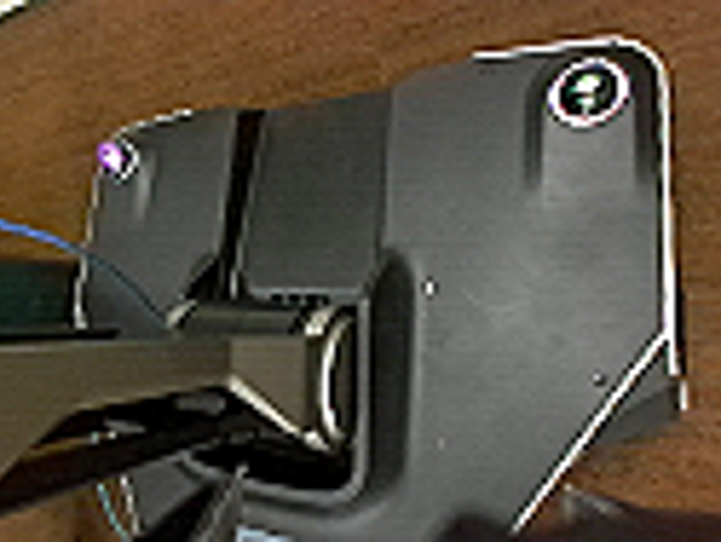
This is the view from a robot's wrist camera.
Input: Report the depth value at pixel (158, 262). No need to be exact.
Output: 61 centimeters.
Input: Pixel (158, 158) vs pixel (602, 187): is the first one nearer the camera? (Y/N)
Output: N.
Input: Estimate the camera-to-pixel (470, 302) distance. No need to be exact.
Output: 45 centimeters.
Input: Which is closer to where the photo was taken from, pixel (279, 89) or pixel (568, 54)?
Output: Pixel (568, 54).
